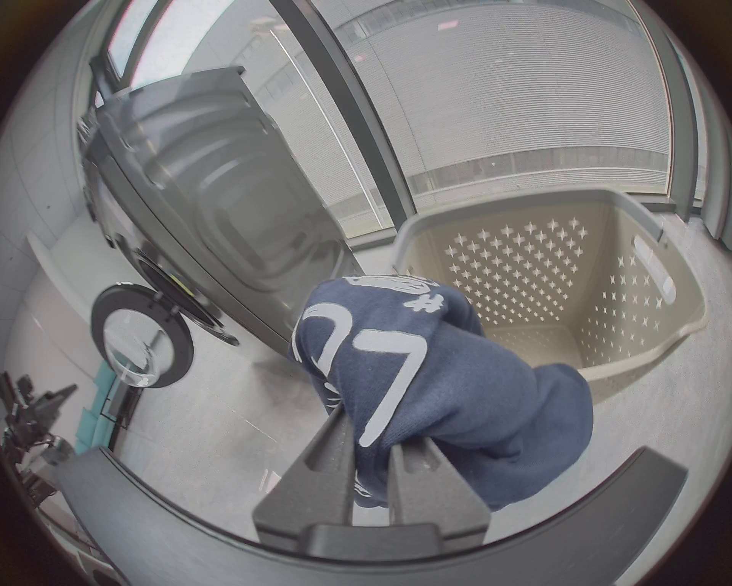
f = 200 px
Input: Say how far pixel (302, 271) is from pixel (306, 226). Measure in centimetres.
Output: About 11.8 centimetres
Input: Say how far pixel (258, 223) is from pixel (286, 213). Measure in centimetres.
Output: About 8.2 centimetres
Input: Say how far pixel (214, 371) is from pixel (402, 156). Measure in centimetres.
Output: About 145.0 centimetres
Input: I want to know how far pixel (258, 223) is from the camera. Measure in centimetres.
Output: About 35.0 centimetres
